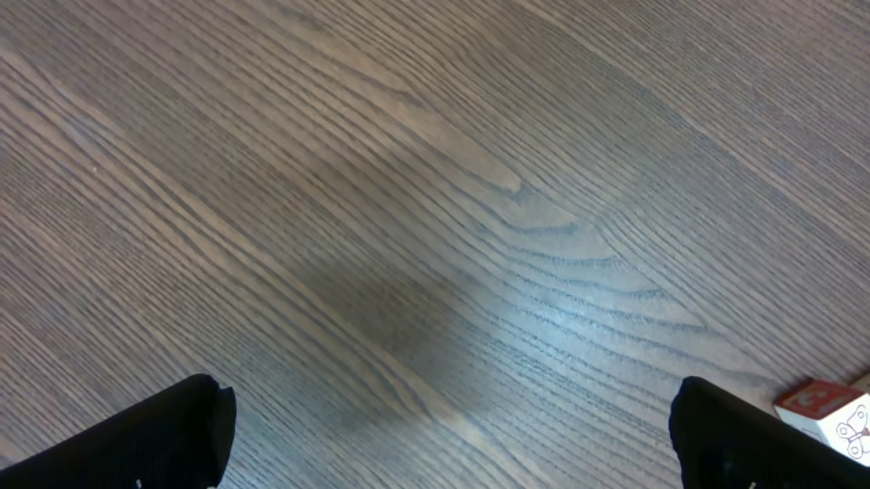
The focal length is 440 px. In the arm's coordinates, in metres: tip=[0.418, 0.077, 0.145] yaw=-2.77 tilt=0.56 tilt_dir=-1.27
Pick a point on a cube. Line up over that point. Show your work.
Cube: pixel (823, 408)
Going straight down, the gripper lands at: (422, 332)
Error right in the image ≈ 0.206 m
Error up in the image ≈ -0.036 m
Image right, in the arm's axes = (cos(yaw), sin(yaw)) = (cos(-2.77), sin(-2.77)) = (-0.932, -0.363)
Image up, in the arm's axes = (-sin(yaw), cos(yaw)) = (0.363, -0.932)
Move = error right × image right + error up × image up = 0.206 × (-0.932, -0.363) + (-0.036) × (0.363, -0.932) = (-0.205, -0.041) m
Target = tip + move = (0.418, 0.077) + (-0.205, -0.041) = (0.213, 0.036) m
Distance to move = √((-0.205)² + (-0.041)²) = 0.209 m
Lined up before the move (within 0.02 m)? 0.209 ≥ 0.02, so no
